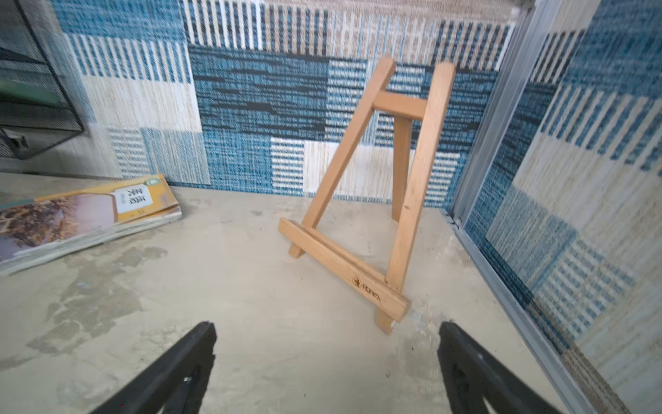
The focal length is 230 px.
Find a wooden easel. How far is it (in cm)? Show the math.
Location: (380, 288)
Edge pixels: (341, 278), (384, 57)
Span in the image = sqrt((384 - 341)^2 + (278 - 57)^2) = 225 px
Real span: about 24.7 cm
Depth = focal length * real span / span in the image = 230 * 24.7 / 225 = 25.2 cm
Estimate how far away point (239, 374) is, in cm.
22.4
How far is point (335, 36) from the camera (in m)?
0.401
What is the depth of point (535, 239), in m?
0.353
